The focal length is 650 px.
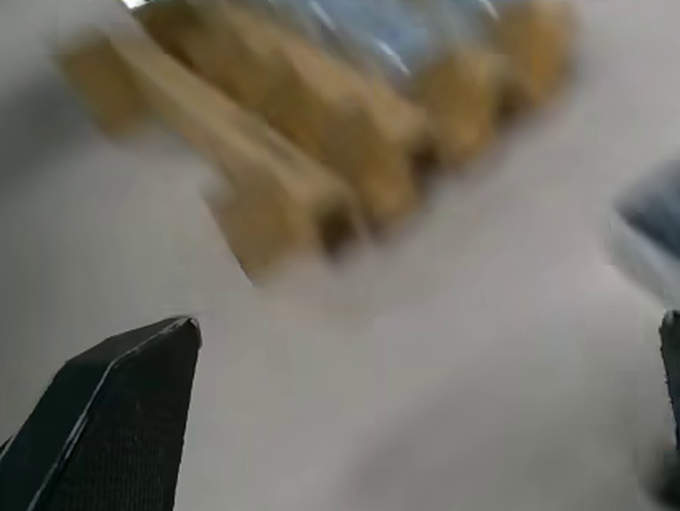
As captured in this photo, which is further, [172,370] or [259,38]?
[259,38]

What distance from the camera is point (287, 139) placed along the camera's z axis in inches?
11.15

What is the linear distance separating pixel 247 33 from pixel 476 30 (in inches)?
4.02

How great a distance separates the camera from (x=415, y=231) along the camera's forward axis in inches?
9.97

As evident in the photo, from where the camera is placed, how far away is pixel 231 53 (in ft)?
0.99

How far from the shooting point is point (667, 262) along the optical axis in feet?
0.67

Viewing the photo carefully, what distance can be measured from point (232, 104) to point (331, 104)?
1.77 inches

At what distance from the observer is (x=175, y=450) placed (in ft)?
0.29

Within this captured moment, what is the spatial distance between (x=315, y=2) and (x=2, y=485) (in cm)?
26.8

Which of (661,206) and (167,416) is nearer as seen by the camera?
(167,416)

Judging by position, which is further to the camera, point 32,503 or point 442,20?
point 442,20

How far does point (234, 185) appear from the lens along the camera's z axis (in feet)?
0.91

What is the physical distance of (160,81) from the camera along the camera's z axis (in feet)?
0.99

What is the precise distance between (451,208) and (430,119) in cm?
3.6

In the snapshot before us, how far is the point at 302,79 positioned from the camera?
0.905ft

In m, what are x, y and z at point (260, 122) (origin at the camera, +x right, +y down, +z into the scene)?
(-0.032, -0.053, 0.268)

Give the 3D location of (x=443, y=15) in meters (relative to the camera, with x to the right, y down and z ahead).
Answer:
(0.044, -0.101, 0.279)

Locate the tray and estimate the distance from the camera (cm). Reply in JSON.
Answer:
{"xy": [326, 112], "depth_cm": 26.9}
